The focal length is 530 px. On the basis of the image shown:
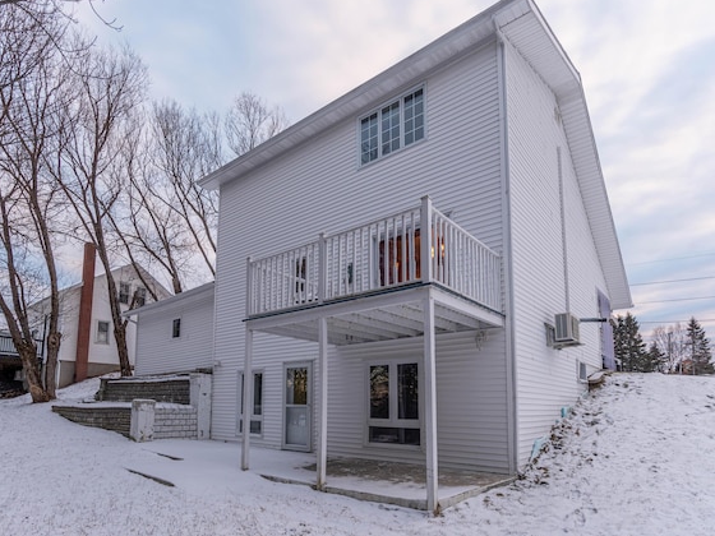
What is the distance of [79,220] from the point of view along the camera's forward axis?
69.5 ft

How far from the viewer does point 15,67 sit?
17.9ft

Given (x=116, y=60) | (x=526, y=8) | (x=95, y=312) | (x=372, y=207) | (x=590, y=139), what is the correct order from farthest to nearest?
(x=95, y=312), (x=116, y=60), (x=590, y=139), (x=372, y=207), (x=526, y=8)

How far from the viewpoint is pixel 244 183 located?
14371mm

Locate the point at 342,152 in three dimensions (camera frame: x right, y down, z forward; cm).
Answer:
(-33, -256, 1163)

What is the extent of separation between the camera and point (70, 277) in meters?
25.7

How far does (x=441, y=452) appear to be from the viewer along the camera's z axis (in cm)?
849

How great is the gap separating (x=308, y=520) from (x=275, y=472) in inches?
101

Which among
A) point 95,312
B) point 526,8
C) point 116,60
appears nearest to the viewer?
point 526,8

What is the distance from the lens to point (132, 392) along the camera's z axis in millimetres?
15642

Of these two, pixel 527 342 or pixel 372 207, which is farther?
pixel 372 207

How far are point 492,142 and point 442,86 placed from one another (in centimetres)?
171

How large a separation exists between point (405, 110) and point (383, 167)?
1.21 meters

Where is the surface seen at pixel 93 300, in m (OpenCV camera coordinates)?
(-12.28, 1.51, 24.29)

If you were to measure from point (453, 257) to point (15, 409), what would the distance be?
16.0 metres

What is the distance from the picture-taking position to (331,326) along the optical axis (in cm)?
843

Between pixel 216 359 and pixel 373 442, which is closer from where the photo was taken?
pixel 373 442

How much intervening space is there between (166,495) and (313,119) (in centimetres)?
822

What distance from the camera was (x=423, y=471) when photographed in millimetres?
8048

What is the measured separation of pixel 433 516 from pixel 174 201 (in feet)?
73.4

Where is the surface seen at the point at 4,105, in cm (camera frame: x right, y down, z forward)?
(-369, -170, 542)

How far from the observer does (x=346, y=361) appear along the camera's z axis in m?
10.3

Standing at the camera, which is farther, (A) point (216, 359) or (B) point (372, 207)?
(A) point (216, 359)
